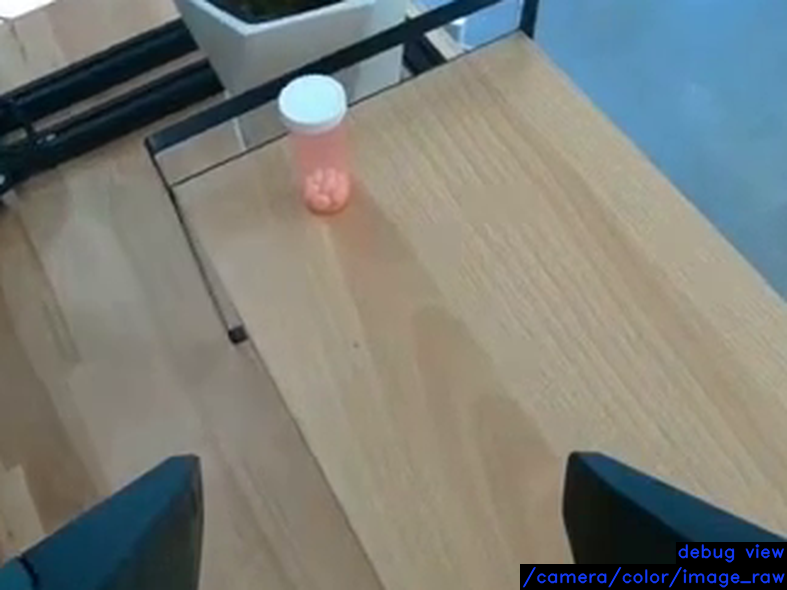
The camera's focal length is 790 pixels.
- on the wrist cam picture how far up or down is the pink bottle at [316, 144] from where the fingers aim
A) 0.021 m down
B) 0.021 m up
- B
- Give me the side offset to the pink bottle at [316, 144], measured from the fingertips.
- 0.013 m to the left
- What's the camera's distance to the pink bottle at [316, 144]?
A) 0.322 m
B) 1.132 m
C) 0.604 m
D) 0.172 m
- A
